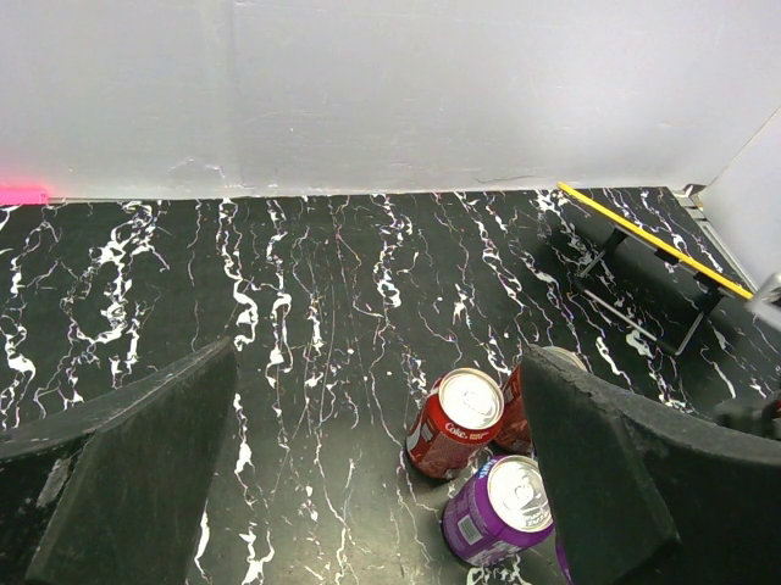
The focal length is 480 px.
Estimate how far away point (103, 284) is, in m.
0.529
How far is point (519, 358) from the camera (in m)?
0.552
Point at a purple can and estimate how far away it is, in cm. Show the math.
Position in the image: (497, 517)
Opposite edges: (477, 472), (515, 553)
Size in pixels = sqrt((515 - 477)^2 + (553 - 472)^2) = 89 px
True size: about 6.1 cm
Depth = focal length * true size / size in pixels = 480 * 6.1 / 89 = 32.9 cm
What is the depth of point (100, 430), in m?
0.077
